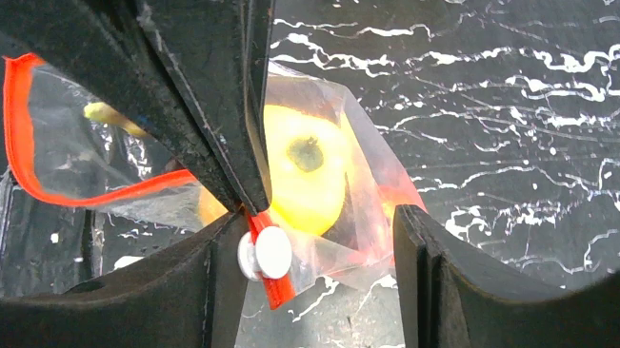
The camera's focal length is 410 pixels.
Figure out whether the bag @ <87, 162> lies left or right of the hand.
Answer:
Left
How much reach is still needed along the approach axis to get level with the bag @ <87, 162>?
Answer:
Approximately 160 mm
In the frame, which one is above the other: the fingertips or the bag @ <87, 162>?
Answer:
The bag @ <87, 162>
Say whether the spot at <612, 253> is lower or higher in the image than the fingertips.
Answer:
Lower
